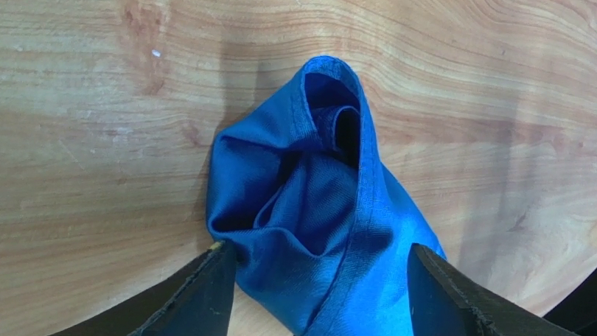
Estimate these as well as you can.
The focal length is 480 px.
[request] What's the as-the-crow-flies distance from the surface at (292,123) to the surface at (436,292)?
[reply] 0.064 m
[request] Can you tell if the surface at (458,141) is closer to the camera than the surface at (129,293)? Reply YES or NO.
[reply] NO
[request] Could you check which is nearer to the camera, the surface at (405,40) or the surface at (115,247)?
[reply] the surface at (115,247)
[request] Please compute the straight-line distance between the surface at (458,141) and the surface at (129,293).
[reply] 0.186 m
